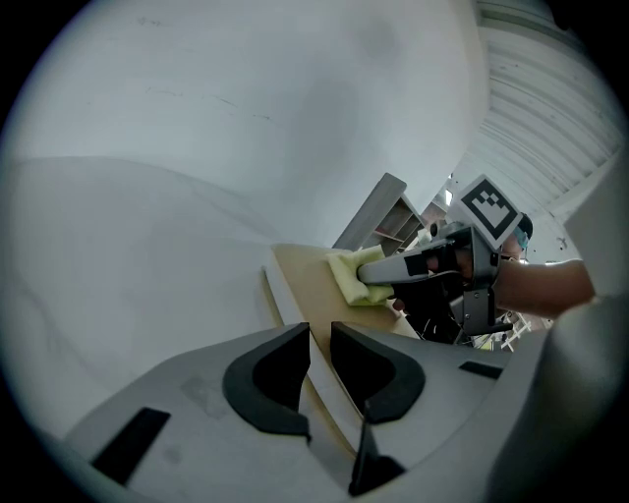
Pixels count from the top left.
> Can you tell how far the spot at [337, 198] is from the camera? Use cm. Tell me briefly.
61.7 cm or so.
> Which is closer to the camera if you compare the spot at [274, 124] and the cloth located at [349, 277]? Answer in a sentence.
It looks like the cloth located at [349, 277] is nearer.
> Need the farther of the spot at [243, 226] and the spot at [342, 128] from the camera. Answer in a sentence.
The spot at [342, 128] is farther.
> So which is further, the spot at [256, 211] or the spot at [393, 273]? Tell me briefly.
The spot at [256, 211].
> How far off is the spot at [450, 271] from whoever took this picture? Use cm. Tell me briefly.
11.7 cm from the camera.
